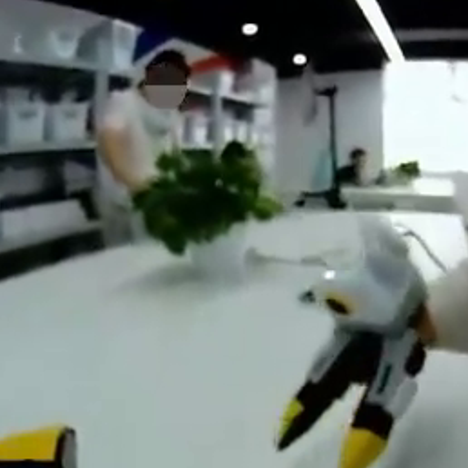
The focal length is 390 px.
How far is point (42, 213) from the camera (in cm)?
220.6
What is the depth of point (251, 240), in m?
1.35
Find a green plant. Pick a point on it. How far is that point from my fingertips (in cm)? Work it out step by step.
Where the fingertips would meet: at (295, 432), depth ≈ 11.6 cm
Green plant: at (200, 195), depth ≈ 83.7 cm
Ahead = object depth - fingertip depth = 83.7 - 11.6 = 72.1 cm
Right of the fingertips ≈ -19.0 cm
Down from the fingertips ≈ -18.5 cm
Total distance = √(ahead² + right² + down²) = √(72.1² + (-19.0)² + (-18.5)²) = 76.8 cm
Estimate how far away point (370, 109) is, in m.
5.07
